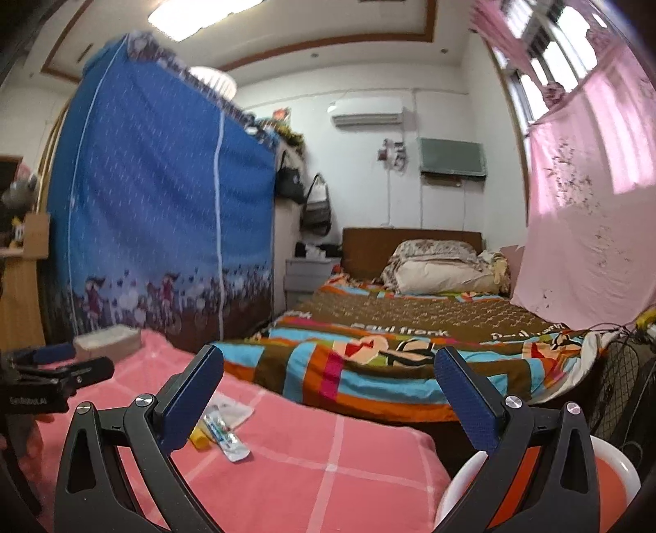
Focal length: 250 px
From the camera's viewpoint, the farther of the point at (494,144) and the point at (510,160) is the point at (494,144).
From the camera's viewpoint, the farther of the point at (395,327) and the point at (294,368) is the point at (395,327).
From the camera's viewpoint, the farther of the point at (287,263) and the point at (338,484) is the point at (287,263).
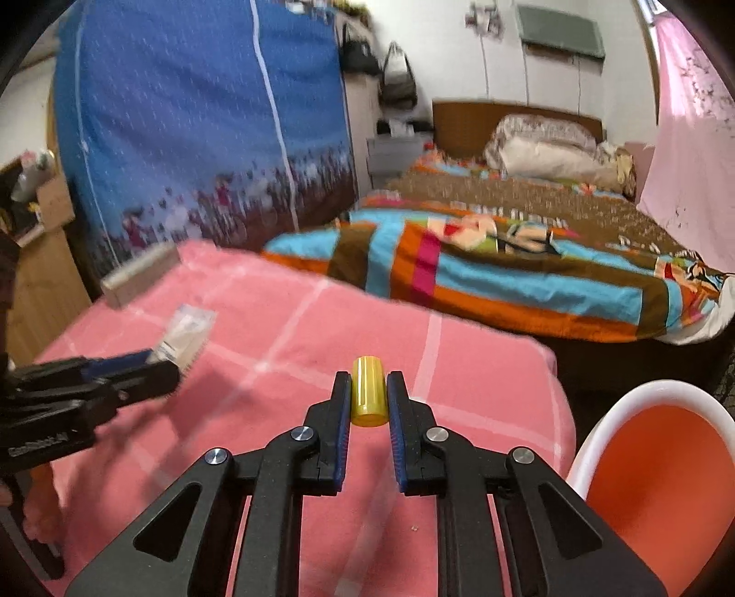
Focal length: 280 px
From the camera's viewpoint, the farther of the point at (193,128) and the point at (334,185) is the point at (334,185).
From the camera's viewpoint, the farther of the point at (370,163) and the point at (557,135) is the point at (370,163).
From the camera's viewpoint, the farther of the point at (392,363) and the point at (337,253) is the point at (337,253).
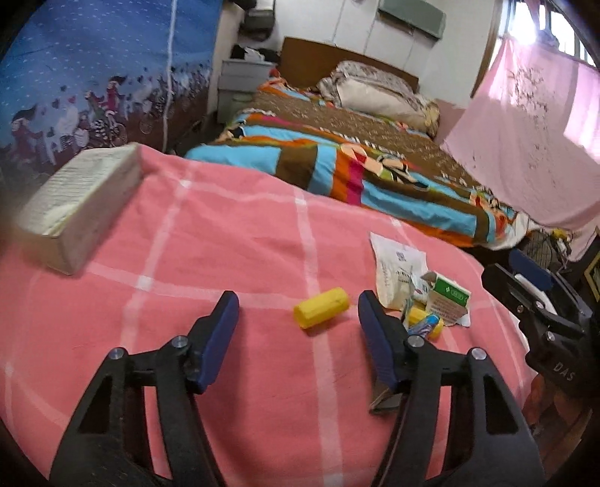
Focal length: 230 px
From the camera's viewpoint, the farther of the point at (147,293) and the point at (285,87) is the point at (285,87).
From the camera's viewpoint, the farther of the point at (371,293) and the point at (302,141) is the point at (302,141).
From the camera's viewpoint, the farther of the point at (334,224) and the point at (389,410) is the point at (334,224).
